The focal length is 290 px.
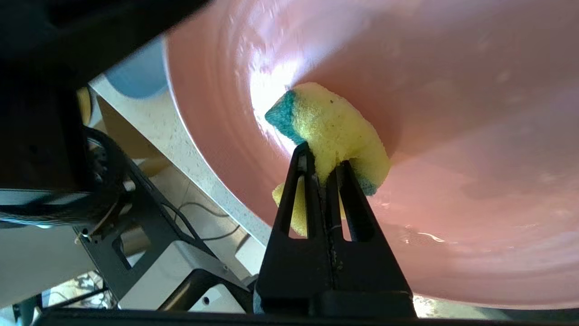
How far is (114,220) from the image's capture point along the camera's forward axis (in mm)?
460

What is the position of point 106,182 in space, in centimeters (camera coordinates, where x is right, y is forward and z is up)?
(-28.2, 44.5, -2.9)

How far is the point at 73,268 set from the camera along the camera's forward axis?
150.4cm

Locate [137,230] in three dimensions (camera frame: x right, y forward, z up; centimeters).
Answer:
(-23.7, 45.0, -10.4)

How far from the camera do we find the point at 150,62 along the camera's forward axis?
0.36 m

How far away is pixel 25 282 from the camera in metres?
1.29

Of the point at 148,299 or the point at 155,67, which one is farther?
the point at 148,299

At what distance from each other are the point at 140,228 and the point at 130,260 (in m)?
0.05

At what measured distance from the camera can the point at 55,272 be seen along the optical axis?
141.9 centimetres

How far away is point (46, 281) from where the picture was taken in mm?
1373

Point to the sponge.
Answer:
(332, 131)

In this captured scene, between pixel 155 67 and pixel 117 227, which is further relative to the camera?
pixel 117 227

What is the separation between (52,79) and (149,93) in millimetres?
260

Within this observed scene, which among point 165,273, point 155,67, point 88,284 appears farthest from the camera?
point 88,284

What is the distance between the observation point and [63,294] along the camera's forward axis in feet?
5.71

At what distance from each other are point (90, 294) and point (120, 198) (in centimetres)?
185.4

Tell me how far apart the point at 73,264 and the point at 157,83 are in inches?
64.66

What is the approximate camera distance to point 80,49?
3.81 inches
